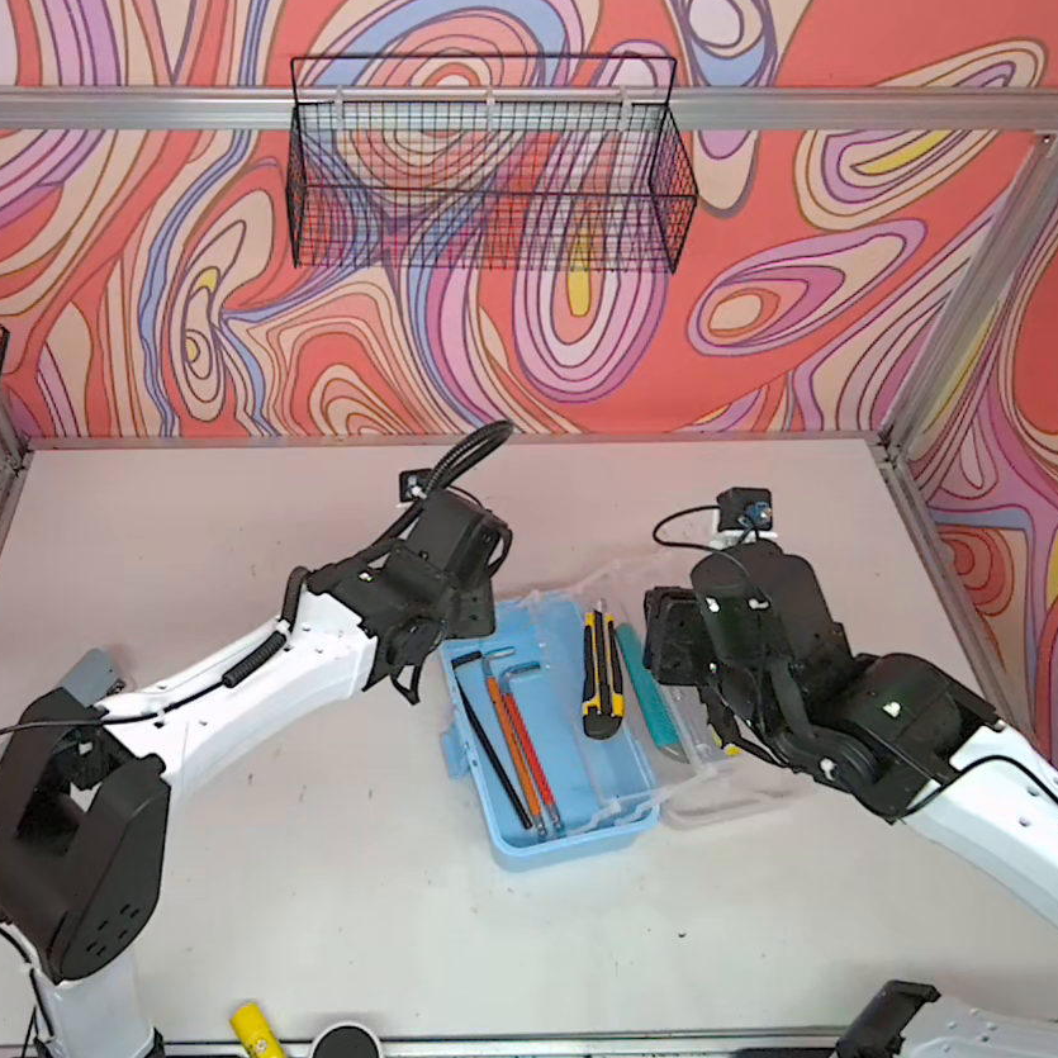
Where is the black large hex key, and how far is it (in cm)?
(460, 663), 101.4 cm
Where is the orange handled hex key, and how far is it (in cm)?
(544, 805), 91.0 cm
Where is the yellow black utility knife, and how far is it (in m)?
(603, 711), 0.881 m
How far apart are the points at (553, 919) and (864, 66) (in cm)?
87.9
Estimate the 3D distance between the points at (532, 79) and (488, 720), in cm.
65.8
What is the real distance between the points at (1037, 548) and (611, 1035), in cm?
68.7
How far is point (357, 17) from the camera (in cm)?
88.5
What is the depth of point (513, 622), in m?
0.98
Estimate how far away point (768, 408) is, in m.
1.26
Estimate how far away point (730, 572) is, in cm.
56.5
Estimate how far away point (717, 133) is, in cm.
97.8
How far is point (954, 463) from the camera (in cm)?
117.3
